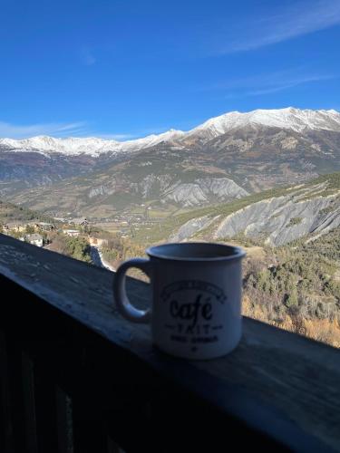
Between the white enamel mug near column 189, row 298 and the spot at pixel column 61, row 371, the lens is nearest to the white enamel mug near column 189, row 298.
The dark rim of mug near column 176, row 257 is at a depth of 22.0 inches.
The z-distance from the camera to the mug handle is 23.0 inches.
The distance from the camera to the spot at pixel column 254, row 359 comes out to 20.8 inches.
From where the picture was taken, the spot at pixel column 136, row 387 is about 20.9 inches away.
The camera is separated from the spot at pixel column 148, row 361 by 20.6 inches.
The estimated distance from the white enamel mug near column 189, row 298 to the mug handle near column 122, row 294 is 3.3 inches.
